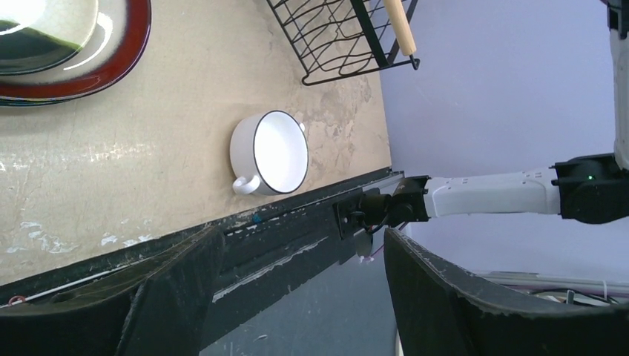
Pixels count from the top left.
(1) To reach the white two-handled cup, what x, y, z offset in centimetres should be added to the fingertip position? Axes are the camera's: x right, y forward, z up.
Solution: (-6.1, 29.9, 7.0)
